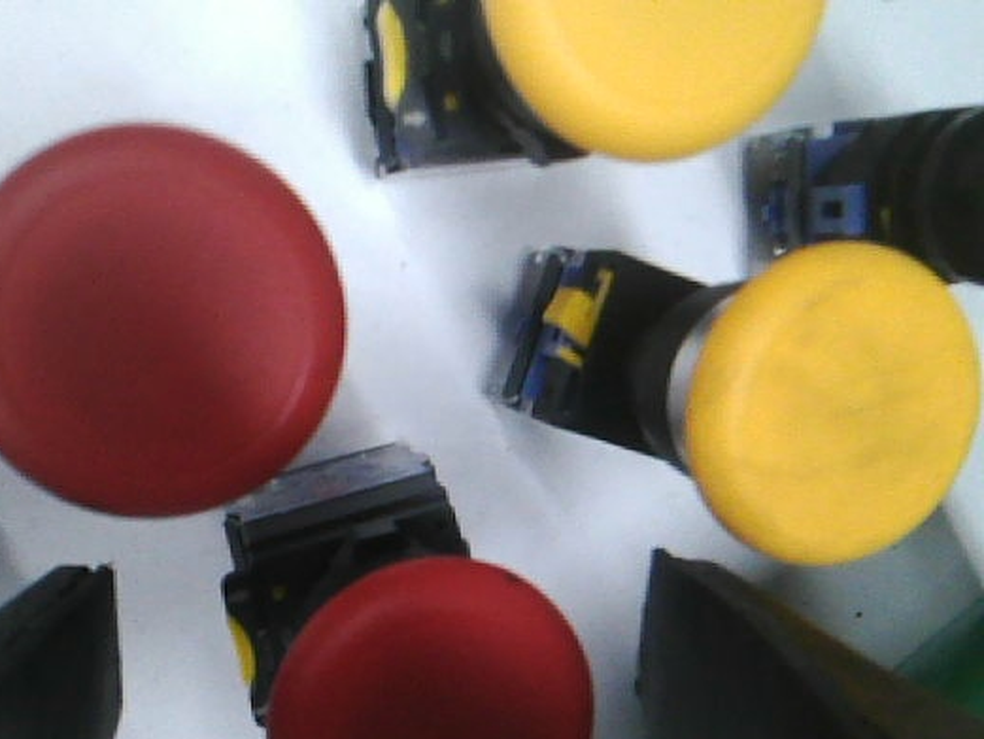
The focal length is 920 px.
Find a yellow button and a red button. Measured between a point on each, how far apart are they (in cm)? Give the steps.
Yellow button: pixel (641, 80), depth ≈ 9.7 cm
Red button: pixel (146, 320), depth ≈ 8.9 cm
Offset across the image ≈ 5.6 cm
Depth offset = 9.7 - 8.9 = 0.8 cm
Distance = √(offset across the image² + depth offset²) = √(5.6² + 0.8²) = 5.7 cm
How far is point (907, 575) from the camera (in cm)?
20.9
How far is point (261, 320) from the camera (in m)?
0.091
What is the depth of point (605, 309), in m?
0.144
